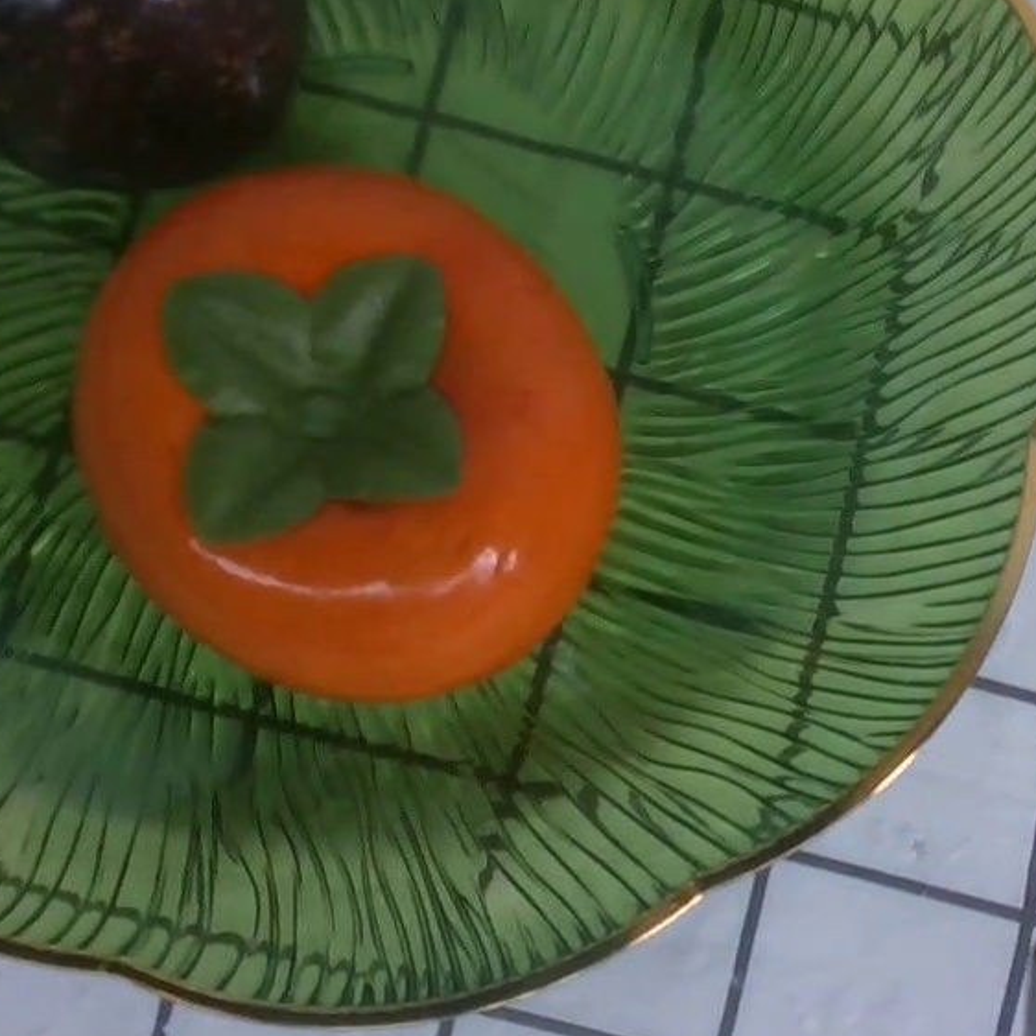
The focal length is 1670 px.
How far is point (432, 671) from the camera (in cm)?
26.7
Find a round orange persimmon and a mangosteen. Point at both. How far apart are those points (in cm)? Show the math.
Round orange persimmon: at (376, 607), depth ≈ 25.9 cm
Mangosteen: at (113, 69), depth ≈ 27.3 cm
Difference in the image plane ≈ 9.9 cm
Depth difference = 27.3 − 25.9 = 1.4 cm
Total distance = √(difference in the image plane² + depth difference²) = √(9.9² + 1.4²) = 10.0 cm
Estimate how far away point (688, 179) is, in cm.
32.8
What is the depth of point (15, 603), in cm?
31.0
